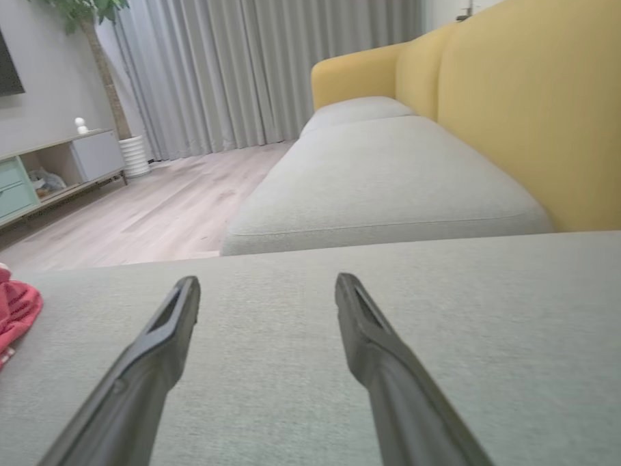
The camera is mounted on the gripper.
- Assess if pixel [85, 342] is at a larger distance from the camera than pixel [581, 93]. (yes/no)
- no
- Assess if pixel [436, 60] is at a larger distance from the camera than pixel [490, 285]. (yes/no)
- yes
- Assess if pixel [197, 49] is at a larger distance from the camera than pixel [428, 131]. (yes/no)
- yes
- In this photo, does pixel [284, 61] lie less than 580 cm from the point the shot was taken from? (yes/no)
- yes
